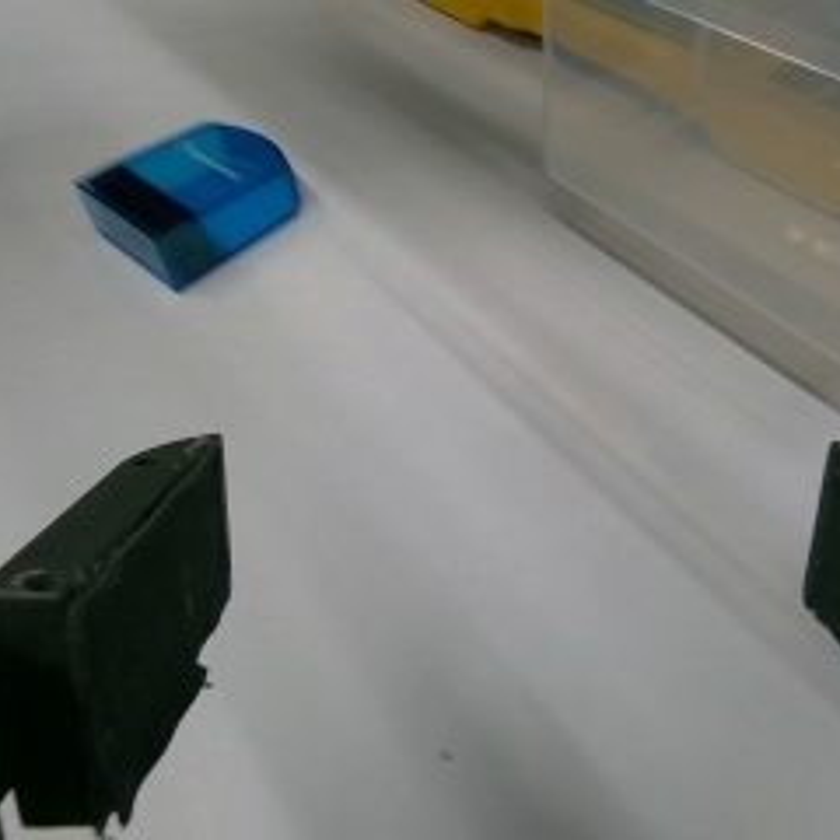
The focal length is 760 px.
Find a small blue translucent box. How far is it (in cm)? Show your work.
Pixel: (201, 194)
Opposite edges: (113, 243), (285, 157)
Size in the image = √((285 - 113)² + (243 - 157)²) = 192 px
True size ≈ 6.4 cm
Distance from the camera = focal length × true size / size in the image = 760 × 6.4 / 192 = 25.3 cm
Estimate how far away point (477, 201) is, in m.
0.26
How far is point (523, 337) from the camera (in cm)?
21.8
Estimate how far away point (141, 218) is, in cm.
23.9
